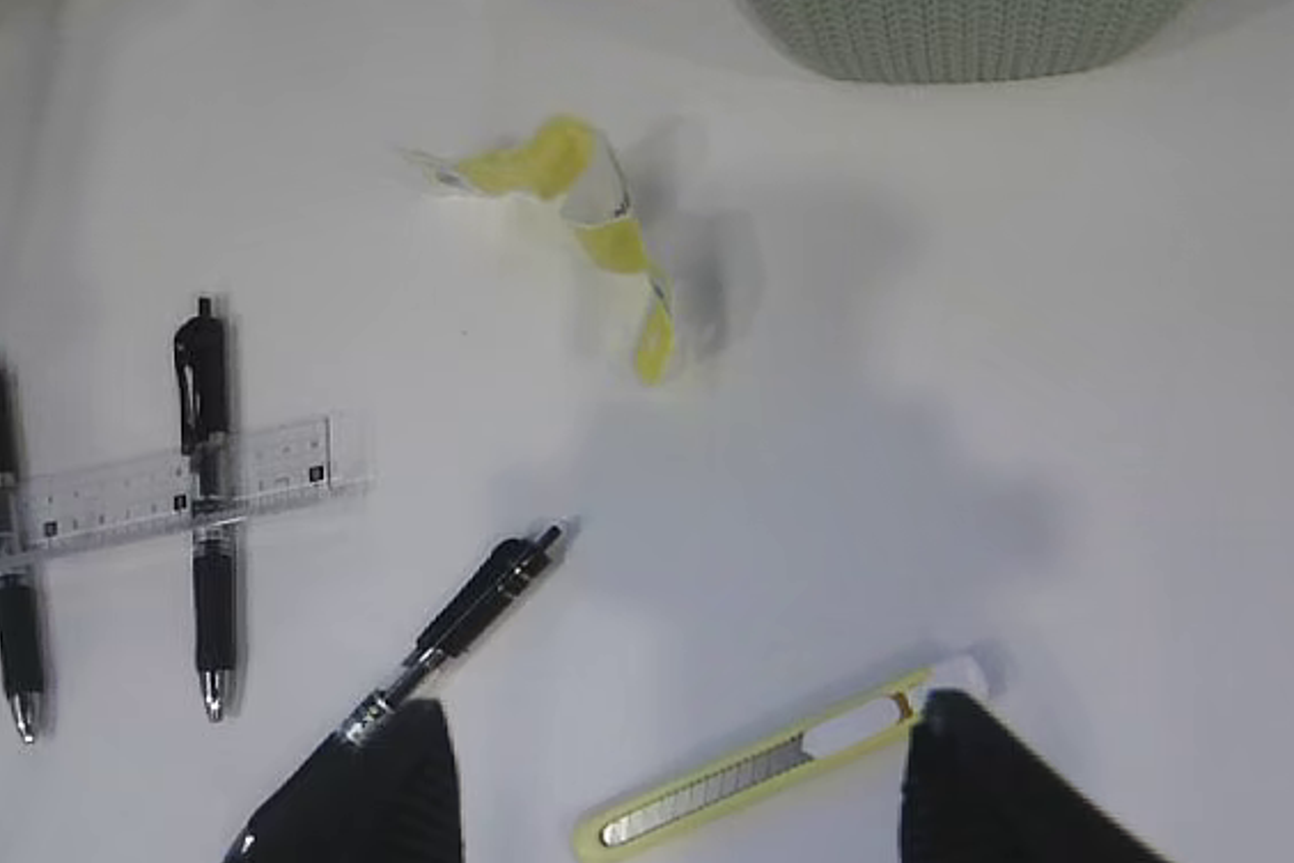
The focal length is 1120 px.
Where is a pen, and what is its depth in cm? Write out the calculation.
Location: (203, 379)
Opposite edges: (198, 302), (218, 719)
Span in the image = sqrt((218 - 198)^2 + (719 - 302)^2) = 417 px
Real span ≈ 14.6 cm
Depth = focal length * real span / span in the image = 1120 * 14.6 / 417 = 39.2 cm
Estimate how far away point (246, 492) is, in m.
0.38
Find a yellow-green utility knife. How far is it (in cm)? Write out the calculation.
Location: (866, 724)
Opposite edges: (575, 851), (982, 671)
Span in the image = sqrt((982 - 575)^2 + (851 - 671)^2) = 445 px
Real span ≈ 12.7 cm
Depth = focal length * real span / span in the image = 1120 * 12.7 / 445 = 32.0 cm
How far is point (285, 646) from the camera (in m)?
0.37
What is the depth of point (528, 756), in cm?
34.3
